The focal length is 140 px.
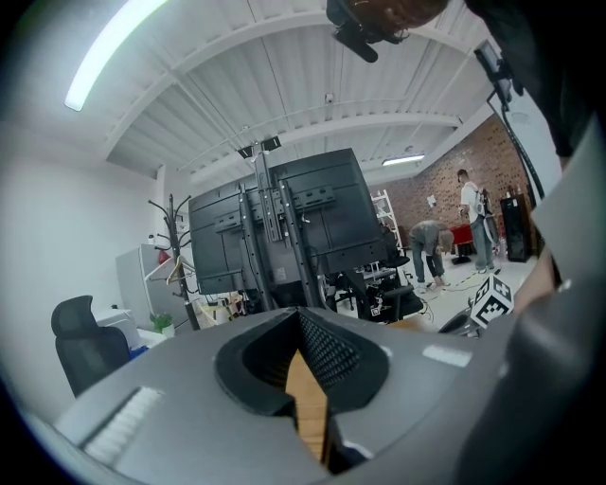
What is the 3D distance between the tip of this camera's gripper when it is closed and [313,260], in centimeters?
59.6

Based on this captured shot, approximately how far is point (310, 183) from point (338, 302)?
7.393 ft

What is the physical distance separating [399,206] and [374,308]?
379.4 cm

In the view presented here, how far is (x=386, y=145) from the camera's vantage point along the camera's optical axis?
2.48 meters

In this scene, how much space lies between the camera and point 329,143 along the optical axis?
7.443 feet

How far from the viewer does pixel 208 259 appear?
787 mm

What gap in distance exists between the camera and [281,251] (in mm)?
704

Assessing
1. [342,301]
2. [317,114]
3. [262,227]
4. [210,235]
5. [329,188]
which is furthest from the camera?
[342,301]

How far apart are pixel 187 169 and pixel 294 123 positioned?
6.162 feet

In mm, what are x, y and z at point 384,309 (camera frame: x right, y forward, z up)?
(723, 1011, -580)

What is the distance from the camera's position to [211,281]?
0.76 meters

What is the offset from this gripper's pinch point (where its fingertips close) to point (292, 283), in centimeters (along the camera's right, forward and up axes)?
(-5.9, 105.2, -31.4)

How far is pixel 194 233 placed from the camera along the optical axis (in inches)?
32.17

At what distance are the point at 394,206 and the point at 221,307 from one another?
4631 millimetres

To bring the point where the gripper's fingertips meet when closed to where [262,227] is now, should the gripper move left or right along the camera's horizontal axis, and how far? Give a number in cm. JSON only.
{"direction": "left", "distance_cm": 19.0}

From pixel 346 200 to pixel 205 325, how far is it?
2164 millimetres

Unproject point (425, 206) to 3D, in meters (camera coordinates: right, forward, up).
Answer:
(3.848, 3.397, 0.997)

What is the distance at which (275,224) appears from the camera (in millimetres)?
662

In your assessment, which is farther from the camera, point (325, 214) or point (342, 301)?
point (342, 301)

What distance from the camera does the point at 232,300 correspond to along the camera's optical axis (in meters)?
1.50

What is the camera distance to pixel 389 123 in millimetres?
1612

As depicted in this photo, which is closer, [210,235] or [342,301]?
[210,235]

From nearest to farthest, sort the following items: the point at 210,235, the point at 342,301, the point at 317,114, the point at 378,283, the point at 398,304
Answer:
the point at 210,235 → the point at 398,304 → the point at 378,283 → the point at 317,114 → the point at 342,301

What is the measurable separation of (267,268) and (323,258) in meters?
0.29

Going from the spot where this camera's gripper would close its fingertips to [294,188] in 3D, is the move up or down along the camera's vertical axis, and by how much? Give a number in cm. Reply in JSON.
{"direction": "up", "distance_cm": 32.7}

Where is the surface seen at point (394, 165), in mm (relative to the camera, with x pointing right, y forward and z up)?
(2707, 3291, 2106)

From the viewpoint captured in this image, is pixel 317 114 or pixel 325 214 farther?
pixel 317 114
